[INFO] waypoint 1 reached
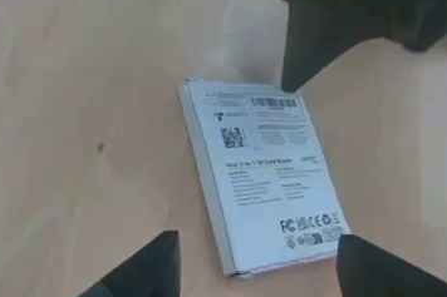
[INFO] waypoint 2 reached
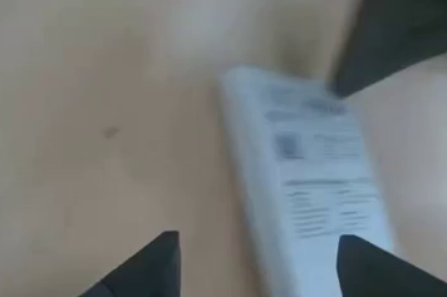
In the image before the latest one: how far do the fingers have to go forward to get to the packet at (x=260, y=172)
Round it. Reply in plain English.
Around 13 centimetres to go.

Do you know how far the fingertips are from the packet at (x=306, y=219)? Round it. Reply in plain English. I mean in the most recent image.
I'd put it at 7 centimetres.

